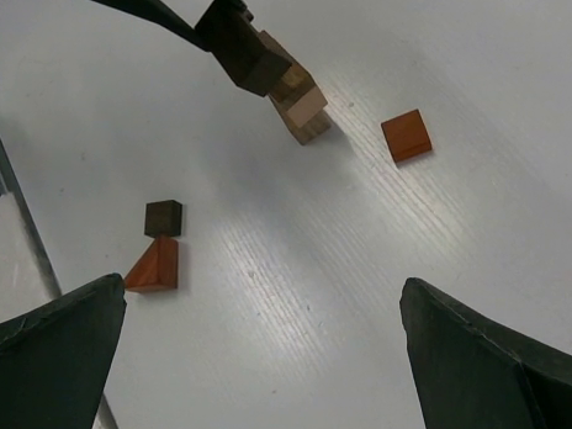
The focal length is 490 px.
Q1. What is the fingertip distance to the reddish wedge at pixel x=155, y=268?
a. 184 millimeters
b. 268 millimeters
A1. b

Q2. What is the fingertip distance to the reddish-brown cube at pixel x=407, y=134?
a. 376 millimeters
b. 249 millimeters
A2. b

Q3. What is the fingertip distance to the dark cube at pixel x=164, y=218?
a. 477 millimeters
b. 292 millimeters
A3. b

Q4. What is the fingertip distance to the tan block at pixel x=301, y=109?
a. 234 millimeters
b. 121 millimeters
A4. a

